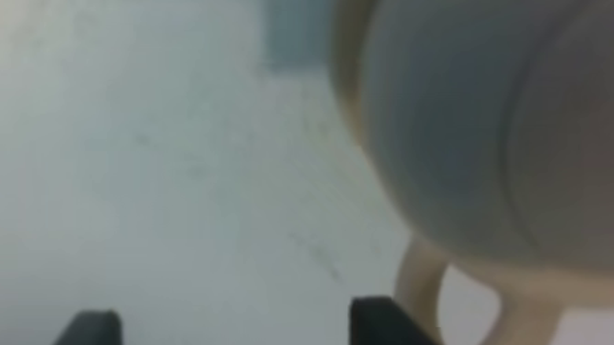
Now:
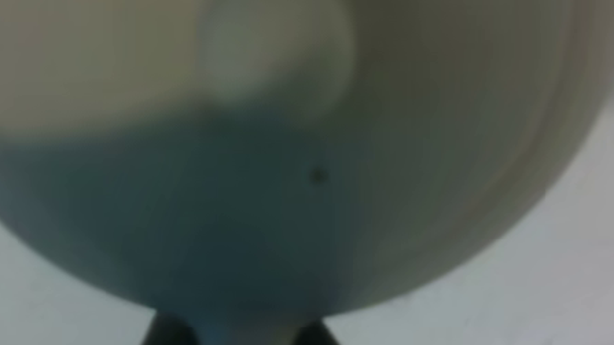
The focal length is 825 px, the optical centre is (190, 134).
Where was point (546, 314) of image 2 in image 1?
out of view
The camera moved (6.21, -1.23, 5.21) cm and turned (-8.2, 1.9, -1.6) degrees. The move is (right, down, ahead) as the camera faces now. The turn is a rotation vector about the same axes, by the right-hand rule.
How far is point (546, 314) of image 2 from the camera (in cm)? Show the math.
Same point in image 1: out of view, so can't triangulate
Depth by eye ≈ 18.5 cm
